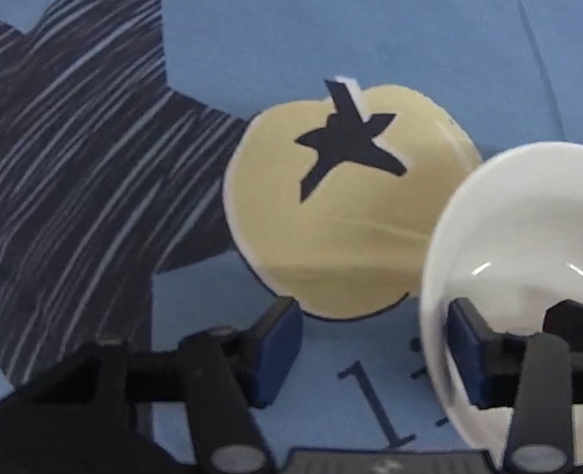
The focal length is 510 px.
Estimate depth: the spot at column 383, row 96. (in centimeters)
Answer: About 21.0 cm from the camera.
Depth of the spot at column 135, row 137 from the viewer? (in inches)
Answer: Looks like 7.6 in.
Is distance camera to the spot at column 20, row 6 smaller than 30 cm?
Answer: Yes.
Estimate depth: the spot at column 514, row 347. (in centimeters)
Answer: 9.9 cm or so.
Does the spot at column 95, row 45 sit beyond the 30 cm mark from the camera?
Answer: No.
